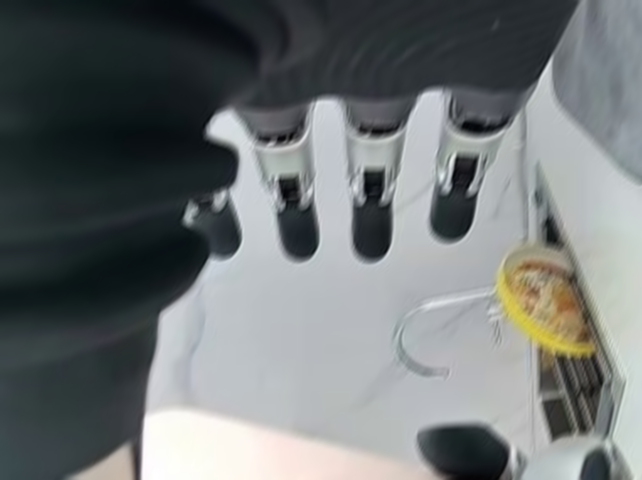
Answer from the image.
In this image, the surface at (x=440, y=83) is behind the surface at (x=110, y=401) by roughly 37 mm.
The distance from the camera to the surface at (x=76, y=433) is 61 mm.
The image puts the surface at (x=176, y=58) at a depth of 58 mm.
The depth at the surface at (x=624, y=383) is 543 mm.
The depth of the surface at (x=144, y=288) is 61 mm.
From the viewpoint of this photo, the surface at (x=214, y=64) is 62 mm away.
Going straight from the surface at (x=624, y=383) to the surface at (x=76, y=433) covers 612 mm.
